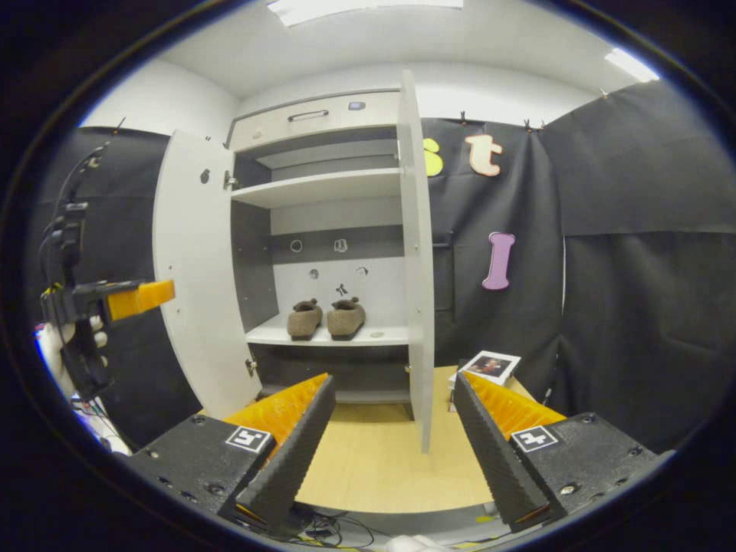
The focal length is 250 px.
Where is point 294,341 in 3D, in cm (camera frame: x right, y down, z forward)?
(-19.6, 19.2, 60.1)

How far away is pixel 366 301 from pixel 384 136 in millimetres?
626

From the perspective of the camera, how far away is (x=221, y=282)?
0.542 meters

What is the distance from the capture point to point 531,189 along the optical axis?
93.3 cm

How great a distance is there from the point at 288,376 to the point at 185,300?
1.531ft

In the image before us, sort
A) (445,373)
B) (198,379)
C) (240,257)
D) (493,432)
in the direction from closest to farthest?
1. (493,432)
2. (198,379)
3. (240,257)
4. (445,373)

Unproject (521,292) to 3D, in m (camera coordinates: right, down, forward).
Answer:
(0.719, 0.085, 0.991)

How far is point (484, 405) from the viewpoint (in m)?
0.092

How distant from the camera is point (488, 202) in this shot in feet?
3.306

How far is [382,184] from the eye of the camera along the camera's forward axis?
64.7 cm

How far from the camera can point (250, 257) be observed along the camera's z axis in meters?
0.702

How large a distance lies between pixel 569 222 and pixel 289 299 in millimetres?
1280

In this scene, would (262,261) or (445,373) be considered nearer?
(262,261)

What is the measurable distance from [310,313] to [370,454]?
0.462 meters

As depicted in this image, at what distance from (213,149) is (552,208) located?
1.360 meters

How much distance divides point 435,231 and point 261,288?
771 millimetres

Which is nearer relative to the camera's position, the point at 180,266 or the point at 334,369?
the point at 180,266

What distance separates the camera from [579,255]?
791mm

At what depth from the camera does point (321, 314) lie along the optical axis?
0.700 m

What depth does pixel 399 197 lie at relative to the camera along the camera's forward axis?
32.14 inches

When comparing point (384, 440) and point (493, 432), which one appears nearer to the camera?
point (493, 432)

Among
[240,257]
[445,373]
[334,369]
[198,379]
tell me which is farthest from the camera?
[445,373]

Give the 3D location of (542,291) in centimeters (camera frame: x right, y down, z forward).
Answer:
(83.0, 8.1, 95.8)
